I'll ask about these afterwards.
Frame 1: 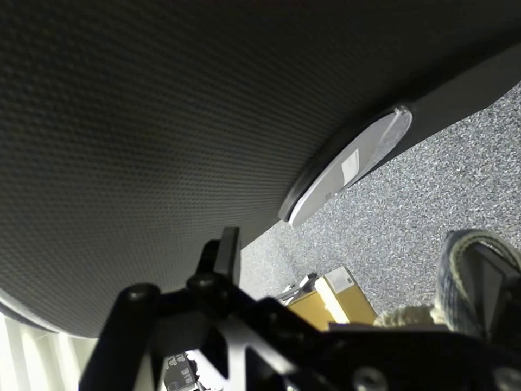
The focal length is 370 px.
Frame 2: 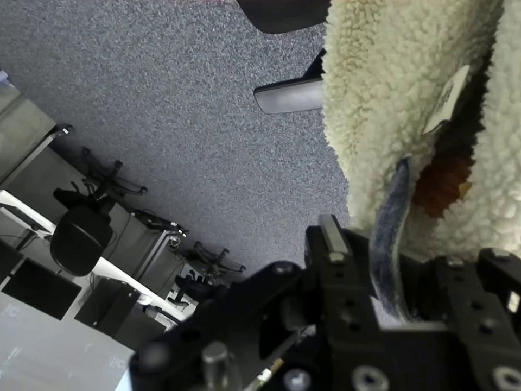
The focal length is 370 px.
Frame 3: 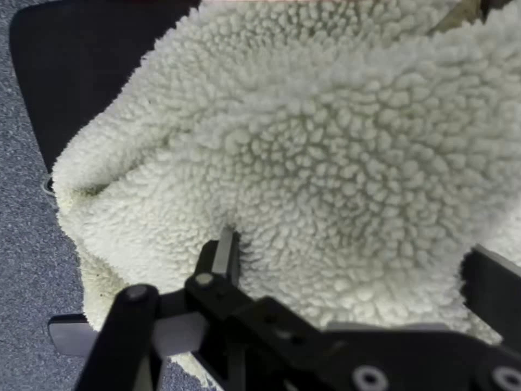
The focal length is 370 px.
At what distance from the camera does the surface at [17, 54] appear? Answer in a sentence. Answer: It's 2.2 feet away.
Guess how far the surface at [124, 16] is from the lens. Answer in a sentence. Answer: That's 2.0 feet.
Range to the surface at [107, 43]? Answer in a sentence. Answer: The camera is 2.1 feet from the surface at [107, 43].
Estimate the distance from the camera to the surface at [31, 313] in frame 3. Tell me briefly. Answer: Close to 5.1 feet.
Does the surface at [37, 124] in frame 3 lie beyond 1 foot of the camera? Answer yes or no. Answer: yes
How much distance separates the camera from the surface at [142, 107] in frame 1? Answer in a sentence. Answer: Its depth is about 0.4 feet.
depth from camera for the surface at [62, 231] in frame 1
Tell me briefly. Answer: 0.4 feet or so.
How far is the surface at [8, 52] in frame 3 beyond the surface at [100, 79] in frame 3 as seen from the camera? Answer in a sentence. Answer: It's 1.6 feet farther away.
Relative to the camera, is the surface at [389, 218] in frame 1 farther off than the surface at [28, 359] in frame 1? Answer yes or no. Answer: no
